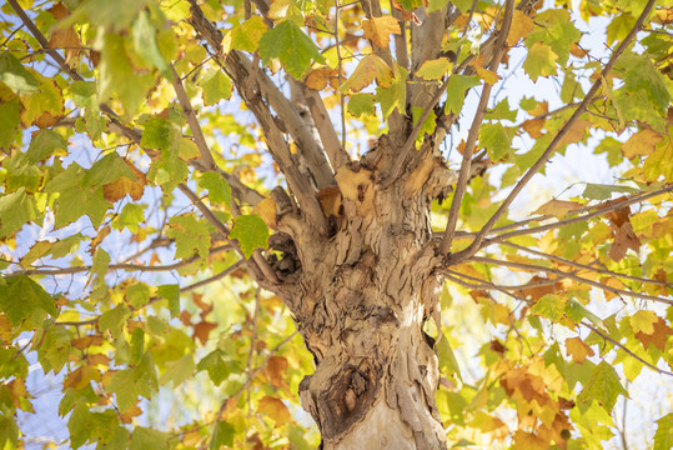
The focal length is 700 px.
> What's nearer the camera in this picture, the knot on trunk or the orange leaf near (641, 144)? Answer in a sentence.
In this photo, of the knot on trunk and the orange leaf near (641, 144), the one closer to the camera is the knot on trunk.
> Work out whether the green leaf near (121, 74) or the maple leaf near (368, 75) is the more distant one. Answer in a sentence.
Of the green leaf near (121, 74) and the maple leaf near (368, 75), the more remote from the camera is the maple leaf.
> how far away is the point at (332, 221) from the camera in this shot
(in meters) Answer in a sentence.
From where the picture was taken, the point at (332, 221) is about 1.79 metres away.
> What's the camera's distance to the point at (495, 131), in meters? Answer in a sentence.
In camera coordinates, the point at (495, 131) has a depth of 1.54 metres.
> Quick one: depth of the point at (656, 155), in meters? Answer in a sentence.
The image puts the point at (656, 155) at a depth of 1.66 metres.
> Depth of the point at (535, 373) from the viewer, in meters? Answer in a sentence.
From the look of it, the point at (535, 373) is 1.97 metres from the camera.
